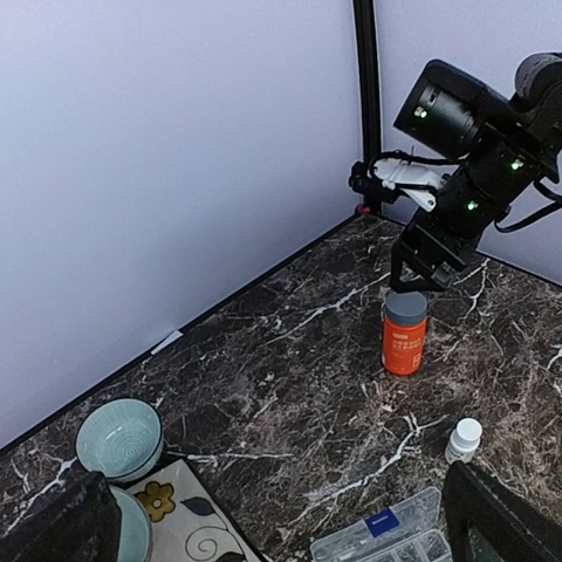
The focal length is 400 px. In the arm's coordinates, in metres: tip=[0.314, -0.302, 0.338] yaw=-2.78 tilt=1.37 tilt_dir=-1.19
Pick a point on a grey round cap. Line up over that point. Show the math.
Grey round cap: at (404, 307)
Where the gripper would land: below the picture
Offset right in the picture ≈ 0.127 m
Offset up in the picture ≈ 0.312 m
Picture right, in the arm's axes = (cos(yaw), sin(yaw)) = (cos(-2.78), sin(-2.78)) = (-0.935, -0.354)
Picture up, in the arm's axes = (-sin(yaw), cos(yaw)) = (0.354, -0.935)
Move = offset right · picture right + offset up · picture up = 0.127 · (-0.935, -0.354) + 0.312 · (0.354, -0.935) = (-0.008, -0.337) m
Goal = tip + move = (0.314, -0.302) + (-0.008, -0.337) = (0.306, -0.639) m
Length of the move = √((-0.008)² + (-0.337)²) = 0.337 m
Lined up to begin with (within 0.02 m)? 0.337 ≥ 0.02, so no
